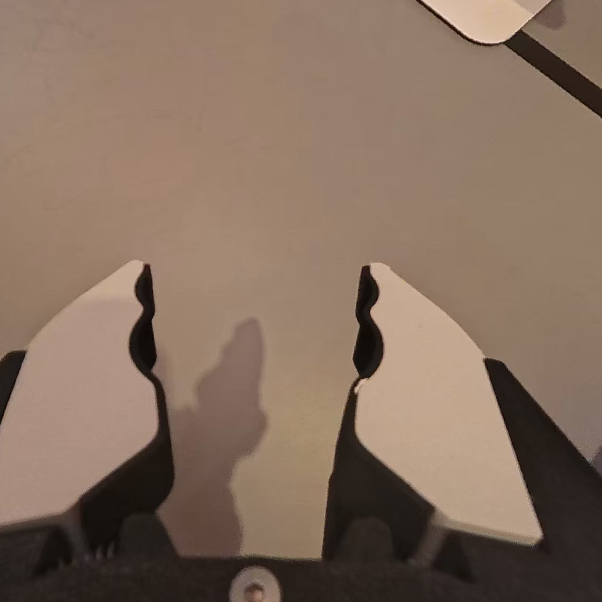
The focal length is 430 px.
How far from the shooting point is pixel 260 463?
0.904 ft

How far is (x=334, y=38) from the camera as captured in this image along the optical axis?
14.47 inches

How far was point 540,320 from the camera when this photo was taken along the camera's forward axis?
1.085 feet

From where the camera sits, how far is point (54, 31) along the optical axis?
32.9 cm

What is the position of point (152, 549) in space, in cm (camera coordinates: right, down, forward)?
(-2.0, 3.2, 5.5)

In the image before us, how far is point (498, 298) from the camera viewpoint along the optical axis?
33.0cm

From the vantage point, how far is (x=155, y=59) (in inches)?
13.27

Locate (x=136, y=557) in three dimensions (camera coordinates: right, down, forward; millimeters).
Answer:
(-21, 33, 54)

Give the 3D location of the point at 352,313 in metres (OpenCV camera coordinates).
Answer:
(0.034, 0.009, 0.310)

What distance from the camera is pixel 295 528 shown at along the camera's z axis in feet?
0.885

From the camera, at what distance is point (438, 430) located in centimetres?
7.7

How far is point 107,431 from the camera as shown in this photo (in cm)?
7.0
